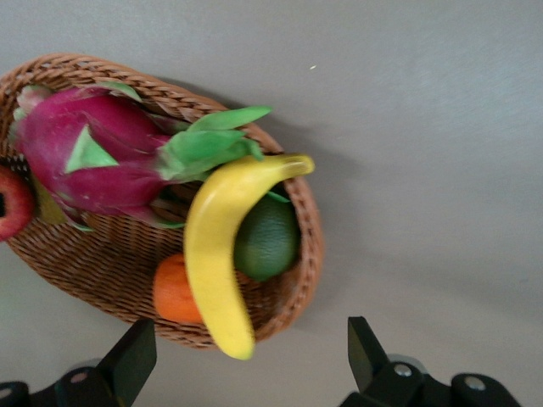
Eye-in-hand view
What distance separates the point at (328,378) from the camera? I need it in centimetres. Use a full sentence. The camera sees the point at (328,378) at a depth of 39.5 centimetres.
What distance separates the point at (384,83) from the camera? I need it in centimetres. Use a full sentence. The camera sees the point at (384,83) at a depth of 28.4 centimetres.
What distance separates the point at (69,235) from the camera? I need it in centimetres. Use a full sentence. The camera sees the point at (69,235) at a depth of 37.4 centimetres.
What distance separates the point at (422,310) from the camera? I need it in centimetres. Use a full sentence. The camera sees the point at (422,310) at a depth of 34.4 centimetres.
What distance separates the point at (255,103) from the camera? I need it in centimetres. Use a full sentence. The camera sees the point at (255,103) at a depth of 31.0 centimetres.
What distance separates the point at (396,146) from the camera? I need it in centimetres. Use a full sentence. The camera sees the point at (396,146) at a depth of 29.8 centimetres.
